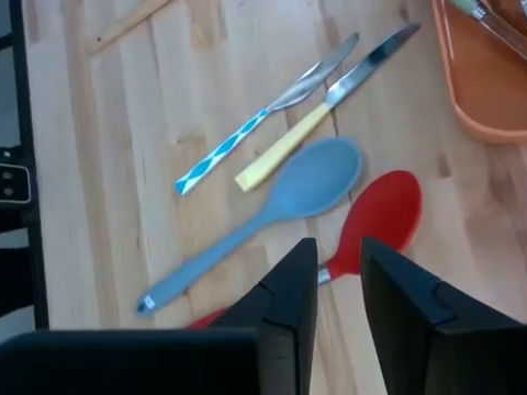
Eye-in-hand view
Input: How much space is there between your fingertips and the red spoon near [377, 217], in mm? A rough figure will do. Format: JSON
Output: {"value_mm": 179}
